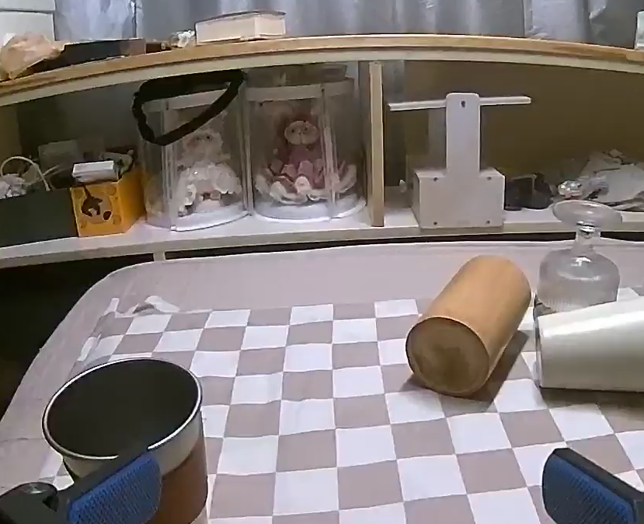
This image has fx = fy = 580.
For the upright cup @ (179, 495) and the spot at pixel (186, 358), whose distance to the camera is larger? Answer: The spot at pixel (186, 358)
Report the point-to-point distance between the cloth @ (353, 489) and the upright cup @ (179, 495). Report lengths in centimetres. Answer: 12.4 cm
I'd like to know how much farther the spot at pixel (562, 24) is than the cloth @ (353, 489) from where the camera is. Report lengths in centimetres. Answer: 68.9 cm
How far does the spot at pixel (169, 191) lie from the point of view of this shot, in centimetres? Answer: 90.7 cm
